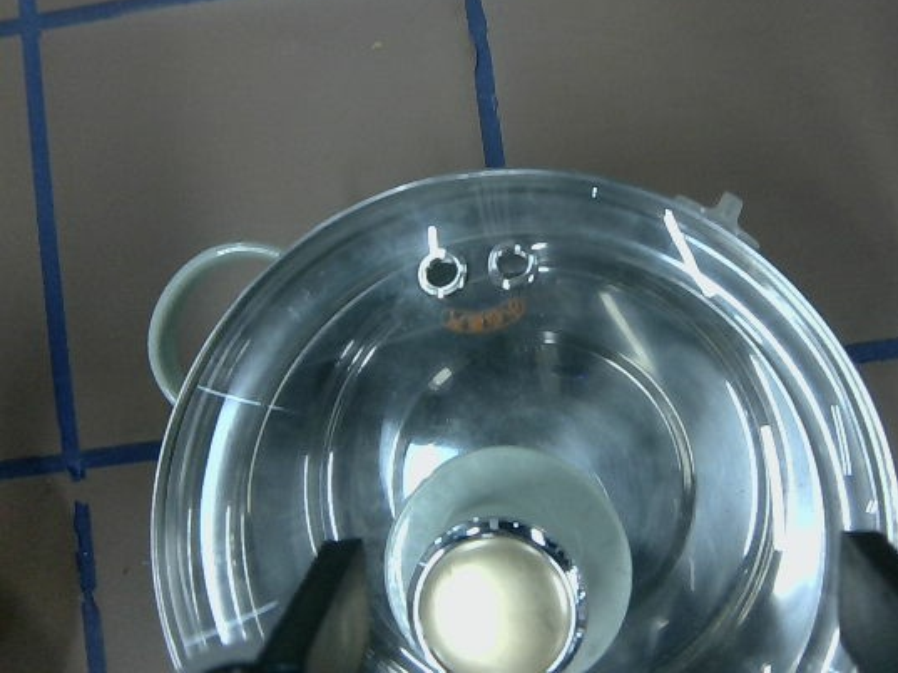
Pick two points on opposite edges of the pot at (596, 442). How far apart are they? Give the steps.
Physical size ≈ 23.5 cm
Opposite edges: (170, 424), (877, 419)
Size in pixels = √((877 − 170)² + (424 − 419)²) = 707 px
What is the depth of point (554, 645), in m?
0.19
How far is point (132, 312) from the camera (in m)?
0.41
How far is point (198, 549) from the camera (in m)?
0.26
